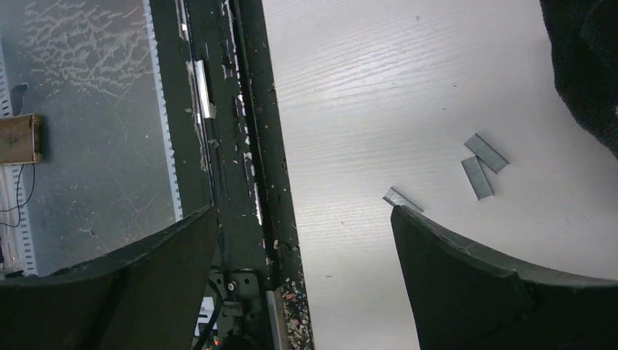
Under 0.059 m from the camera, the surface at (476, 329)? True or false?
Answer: False.
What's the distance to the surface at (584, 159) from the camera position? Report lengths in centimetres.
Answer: Around 23.8 cm.
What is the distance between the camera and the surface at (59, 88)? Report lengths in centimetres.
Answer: Around 47.7 cm.
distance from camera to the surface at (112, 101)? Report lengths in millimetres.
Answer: Around 433 mm.
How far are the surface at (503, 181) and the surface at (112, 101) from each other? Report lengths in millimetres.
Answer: Around 479 mm.
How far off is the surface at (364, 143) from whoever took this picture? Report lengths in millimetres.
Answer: Around 304 mm.
